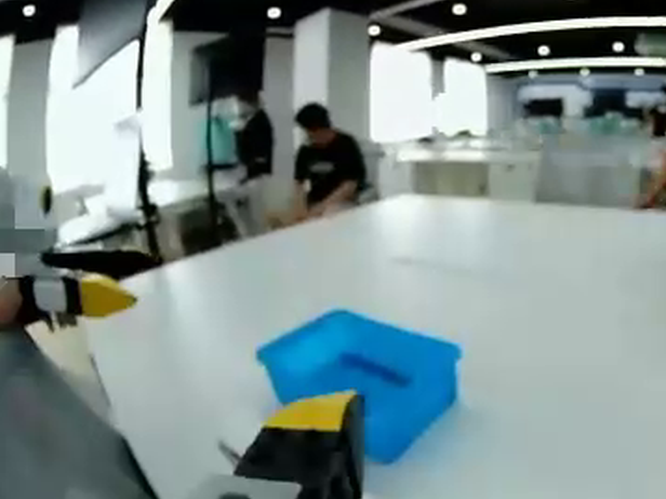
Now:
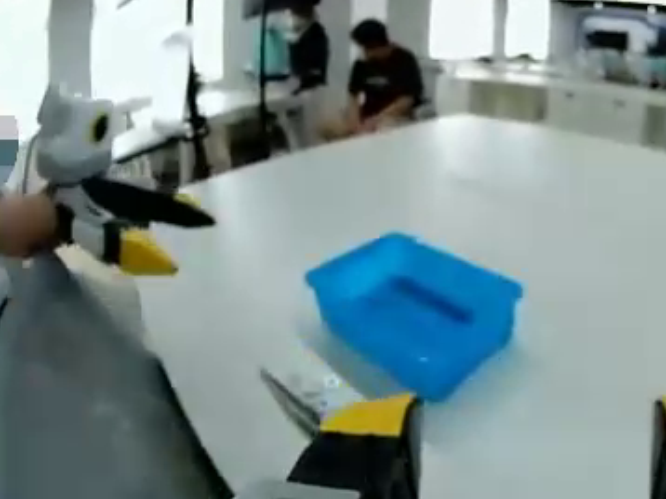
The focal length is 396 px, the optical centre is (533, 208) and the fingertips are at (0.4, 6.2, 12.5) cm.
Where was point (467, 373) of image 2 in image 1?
[415, 434]
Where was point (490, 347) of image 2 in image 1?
[435, 408]
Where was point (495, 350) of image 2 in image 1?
[441, 412]
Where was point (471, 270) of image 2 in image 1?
[412, 338]
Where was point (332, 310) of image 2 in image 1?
[283, 383]
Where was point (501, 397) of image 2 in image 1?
[450, 454]
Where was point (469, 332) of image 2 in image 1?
[413, 394]
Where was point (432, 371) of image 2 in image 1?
[377, 431]
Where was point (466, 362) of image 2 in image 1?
[413, 424]
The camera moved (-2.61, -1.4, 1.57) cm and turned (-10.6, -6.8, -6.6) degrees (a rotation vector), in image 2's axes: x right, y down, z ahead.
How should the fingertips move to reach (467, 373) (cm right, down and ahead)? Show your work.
Match in image 1: (415, 434)
Lens distortion: too large to triangulate
Estimated depth ≈ 29.0 cm
Right of the camera ≈ -5.2 cm
Down from the camera ≈ 13.0 cm
Offset = (right, down, depth) − fingertips = (-5.2, 13.0, 29.0) − (0.4, 6.2, 12.5) = (-5.6, 6.8, 16.5) cm
Would closing now pinch that exact spot? no
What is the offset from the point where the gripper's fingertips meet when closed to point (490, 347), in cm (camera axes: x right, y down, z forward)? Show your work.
Match in image 1: (435, 408)
Lens distortion: too large to triangulate
Estimated depth ≈ 30.9 cm
Right of the camera ≈ -3.6 cm
Down from the camera ≈ 11.3 cm
Offset = (right, down, depth) − fingertips = (-3.6, 11.3, 30.9) − (0.4, 6.2, 12.5) = (-4.0, 5.1, 18.4) cm
Would closing now pinch that exact spot? no
